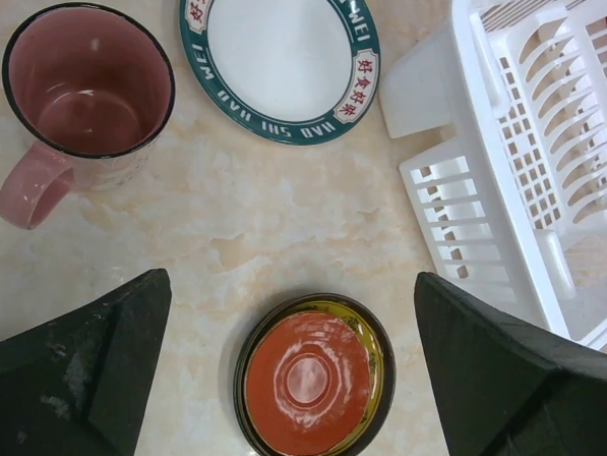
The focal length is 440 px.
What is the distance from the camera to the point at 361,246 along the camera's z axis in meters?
0.441

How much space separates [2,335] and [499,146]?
382 mm

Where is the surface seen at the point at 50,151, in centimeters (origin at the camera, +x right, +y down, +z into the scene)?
(-13.5, -4.1, 22.7)

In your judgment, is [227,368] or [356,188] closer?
[227,368]

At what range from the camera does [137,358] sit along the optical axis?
0.384ft

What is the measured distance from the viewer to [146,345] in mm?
125

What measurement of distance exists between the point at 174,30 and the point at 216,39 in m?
0.037

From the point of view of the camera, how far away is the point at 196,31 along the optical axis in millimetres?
372

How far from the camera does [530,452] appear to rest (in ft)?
0.257

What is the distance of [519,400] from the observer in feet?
0.270

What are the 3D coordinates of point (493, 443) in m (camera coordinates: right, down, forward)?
(0.040, 0.045, 0.092)

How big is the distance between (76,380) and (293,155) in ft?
1.140

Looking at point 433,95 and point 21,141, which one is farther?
point 433,95

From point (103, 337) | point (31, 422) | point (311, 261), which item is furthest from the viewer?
point (311, 261)

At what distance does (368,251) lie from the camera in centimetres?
44.4

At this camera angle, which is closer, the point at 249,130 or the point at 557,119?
the point at 249,130

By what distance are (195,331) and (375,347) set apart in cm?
16.6

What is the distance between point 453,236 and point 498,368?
1.165ft

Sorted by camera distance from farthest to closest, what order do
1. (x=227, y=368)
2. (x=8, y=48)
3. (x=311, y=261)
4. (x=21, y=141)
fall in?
1. (x=311, y=261)
2. (x=227, y=368)
3. (x=21, y=141)
4. (x=8, y=48)

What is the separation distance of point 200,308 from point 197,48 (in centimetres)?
22.0

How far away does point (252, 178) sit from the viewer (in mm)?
396

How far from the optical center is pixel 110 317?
10.0cm

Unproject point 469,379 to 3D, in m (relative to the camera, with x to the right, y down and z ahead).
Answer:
(0.039, 0.036, 0.105)
